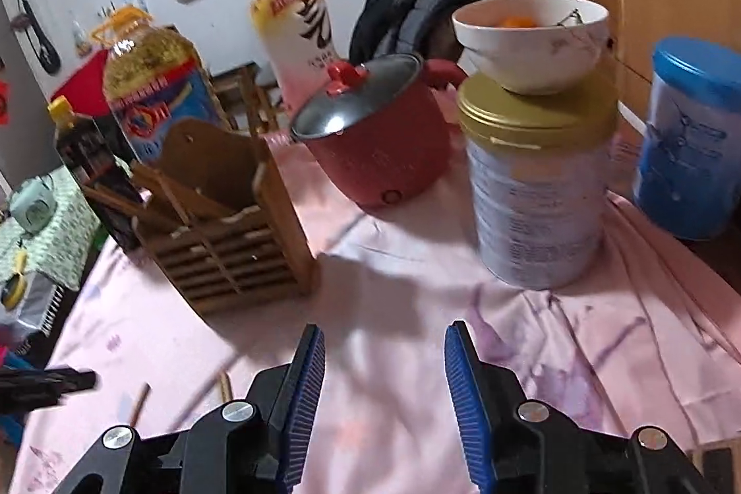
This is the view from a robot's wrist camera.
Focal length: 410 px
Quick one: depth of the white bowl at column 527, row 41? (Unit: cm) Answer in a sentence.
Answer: The range from the camera to the white bowl at column 527, row 41 is 22.1 cm.
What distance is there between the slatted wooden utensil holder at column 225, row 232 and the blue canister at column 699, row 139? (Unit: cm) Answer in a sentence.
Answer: The real-world distance between the slatted wooden utensil holder at column 225, row 232 and the blue canister at column 699, row 139 is approximately 43.3 cm.
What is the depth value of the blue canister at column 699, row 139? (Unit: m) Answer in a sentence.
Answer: The distance between the lens and the blue canister at column 699, row 139 is 0.268 m.
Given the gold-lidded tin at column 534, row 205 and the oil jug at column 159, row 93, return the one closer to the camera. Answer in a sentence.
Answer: Looking at the gold-lidded tin at column 534, row 205 and the oil jug at column 159, row 93, the camera sits closer to the gold-lidded tin.
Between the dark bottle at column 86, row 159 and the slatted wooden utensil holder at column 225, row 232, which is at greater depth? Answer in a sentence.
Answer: When the dark bottle at column 86, row 159 and the slatted wooden utensil holder at column 225, row 232 are compared by camera distance, the farther is the dark bottle.
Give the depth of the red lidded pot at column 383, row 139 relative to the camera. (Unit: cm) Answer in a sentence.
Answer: The red lidded pot at column 383, row 139 appears at a camera distance of 40.3 cm.
